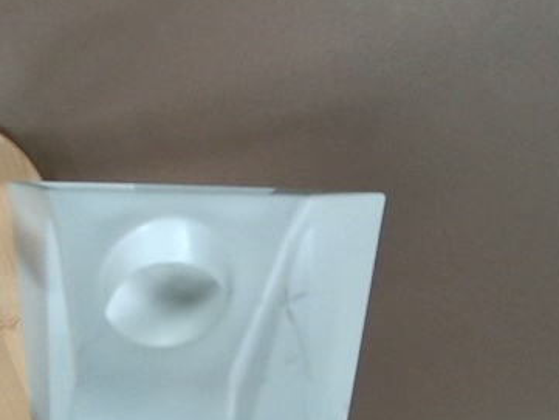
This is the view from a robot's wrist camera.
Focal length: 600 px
How far apart are the spot at pixel (291,55) and the spot at pixel (92,343) in real space, point to point? Roughly is fine. Say it as you would aloud.
Twenty-nine centimetres.
What is the distance between the camera and the spot at pixel (92,343)? Roughly is fine. Say it as you would aloud.
Eleven centimetres.
From where this photo was taken, how far away is the spot at pixel (56,240)? Roughly is fine. Say it as you would aloud.
Eleven centimetres.
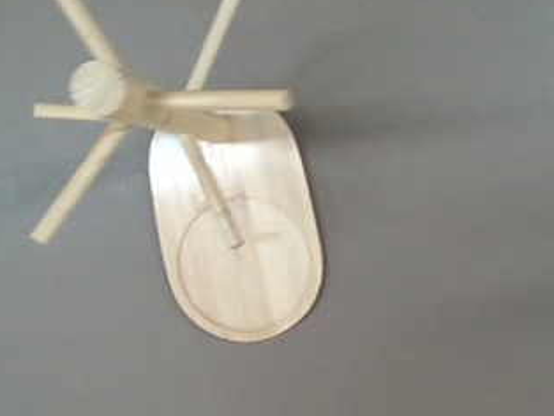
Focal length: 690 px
How far apart are the spot at pixel (383,219) and the spot at pixel (295,360) in real space, point to point? Roughly is fine. Say it as you would aloud.
Fifteen centimetres.
What is the distance between the camera and the spot at pixel (46,334)? Roughly is fine. Say it as you would aloud.
Sixty-three centimetres.
From where this photo was taken, how far away is the spot at pixel (441,170)? Roughly is fine. Say it as you would aloud.
Fifty-nine centimetres.
